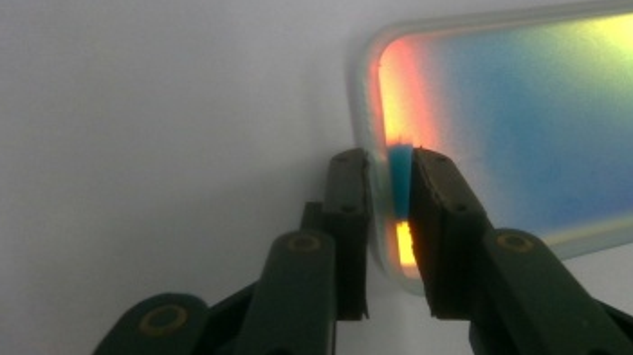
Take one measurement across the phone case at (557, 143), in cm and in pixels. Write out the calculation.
Physical size ≈ 7.6 cm
Opposite edges: (541, 10), (571, 255)
Size in pixels = √((571 − 541)² + (255 − 10)²) = 247 px
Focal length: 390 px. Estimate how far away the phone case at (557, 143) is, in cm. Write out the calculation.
Depth = focal length × physical size / size in pixels = 390 × 7.6 / 247 = 12.0 cm
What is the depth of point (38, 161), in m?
0.10
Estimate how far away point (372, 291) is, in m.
0.11
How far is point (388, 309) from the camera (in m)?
0.12
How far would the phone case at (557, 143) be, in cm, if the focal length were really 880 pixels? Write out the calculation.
Depth = focal length × physical size / size in pixels = 880 × 7.6 / 247 = 27.1 cm
